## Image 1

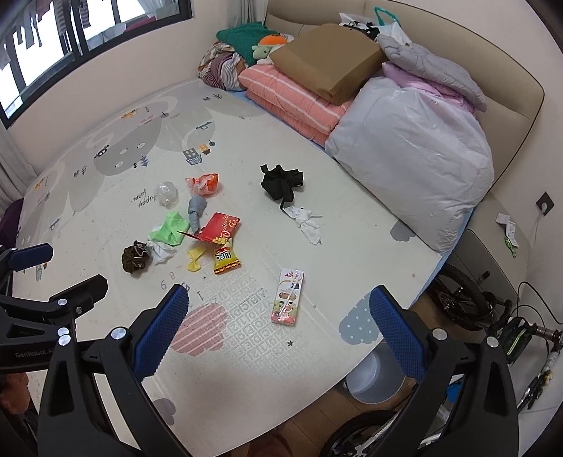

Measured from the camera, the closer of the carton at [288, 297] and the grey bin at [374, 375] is the carton.
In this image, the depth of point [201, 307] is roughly 469 millimetres.
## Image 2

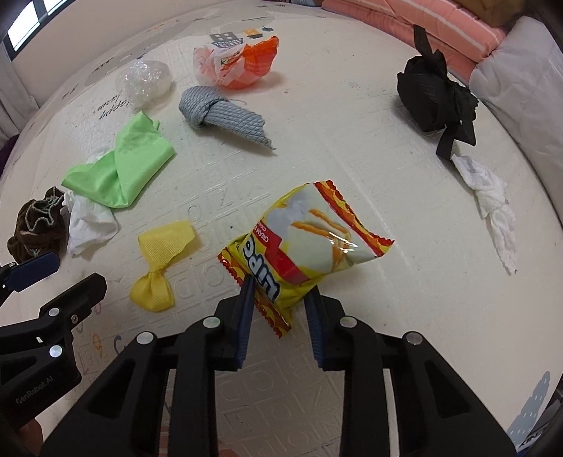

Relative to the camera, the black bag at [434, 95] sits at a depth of 143 millimetres.
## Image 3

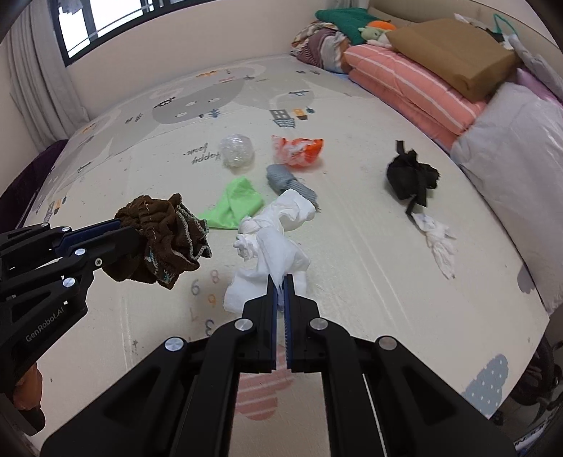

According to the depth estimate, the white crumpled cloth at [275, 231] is 140 millimetres from the camera.
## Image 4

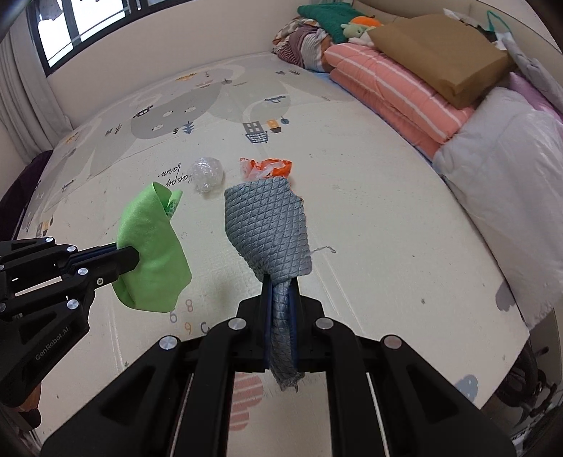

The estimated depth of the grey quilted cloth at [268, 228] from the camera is 116 millimetres.
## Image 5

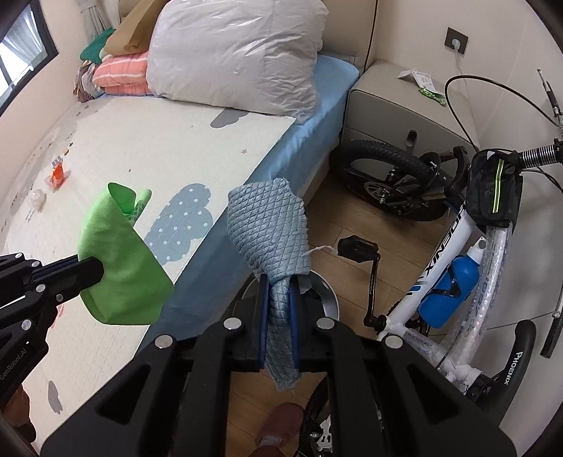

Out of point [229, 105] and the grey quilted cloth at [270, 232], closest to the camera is the grey quilted cloth at [270, 232].
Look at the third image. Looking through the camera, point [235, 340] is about 70 millimetres away.
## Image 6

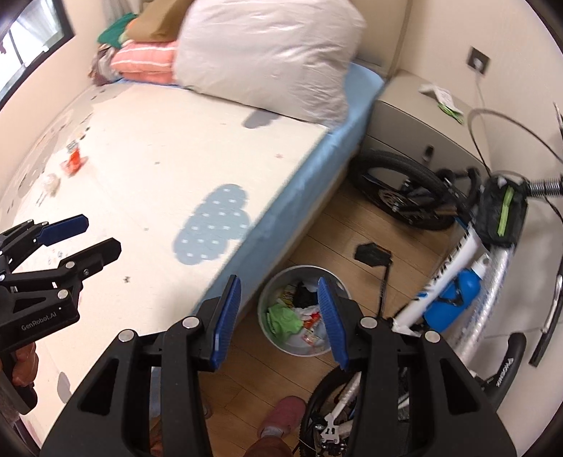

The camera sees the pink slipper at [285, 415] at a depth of 564 millimetres.
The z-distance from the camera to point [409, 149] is 599 millimetres.
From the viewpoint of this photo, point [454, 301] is 330 millimetres away.
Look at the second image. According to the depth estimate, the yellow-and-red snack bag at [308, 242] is 92 millimetres from the camera.
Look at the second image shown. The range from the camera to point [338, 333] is 74 millimetres.
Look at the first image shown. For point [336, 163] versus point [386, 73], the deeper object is point [336, 163].
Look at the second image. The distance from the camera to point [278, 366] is 115 millimetres.
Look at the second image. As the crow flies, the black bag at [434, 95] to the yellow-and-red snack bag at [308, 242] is 194 millimetres.
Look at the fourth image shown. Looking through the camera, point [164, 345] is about 61 millimetres away.
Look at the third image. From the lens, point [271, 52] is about 1091 millimetres away.
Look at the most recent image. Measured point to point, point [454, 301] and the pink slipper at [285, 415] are 648 millimetres apart.
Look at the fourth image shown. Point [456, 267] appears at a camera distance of 330 millimetres.
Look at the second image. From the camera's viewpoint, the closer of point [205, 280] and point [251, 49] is point [205, 280].
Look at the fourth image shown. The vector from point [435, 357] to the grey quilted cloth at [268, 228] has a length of 362 millimetres.
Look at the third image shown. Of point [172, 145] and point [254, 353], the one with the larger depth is point [172, 145].
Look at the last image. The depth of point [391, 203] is 720 millimetres.
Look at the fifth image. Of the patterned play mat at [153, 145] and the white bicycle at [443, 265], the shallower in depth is the white bicycle.
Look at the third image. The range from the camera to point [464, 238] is 319 millimetres.
